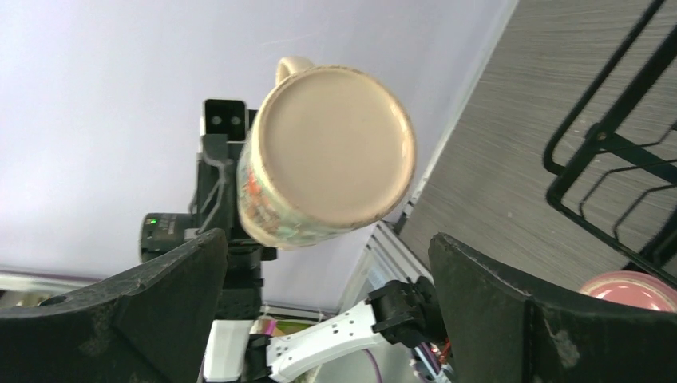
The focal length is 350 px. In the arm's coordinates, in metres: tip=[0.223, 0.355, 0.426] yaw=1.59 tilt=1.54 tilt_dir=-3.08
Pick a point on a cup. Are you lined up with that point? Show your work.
Cup: at (327, 163)
Going straight down, the gripper lands at: (327, 237)
Error right in the image ≈ 0.022 m
Error up in the image ≈ 0.021 m
Image right, in the arm's axes = (cos(yaw), sin(yaw)) = (cos(1.59), sin(1.59)) = (-0.019, 1.000)
Image up, in the arm's axes = (-sin(yaw), cos(yaw)) = (-1.000, -0.019)
Move = error right × image right + error up × image up = 0.022 × (-0.019, 1.000) + 0.021 × (-1.000, -0.019) = (-0.021, 0.022) m
Target = tip + move = (0.223, 0.355) + (-0.021, 0.022) = (0.202, 0.377) m
Distance to move = √((-0.021)² + 0.022²) = 0.030 m
Lined up (within 0.02 m)? 0.030 ≥ 0.02, so no
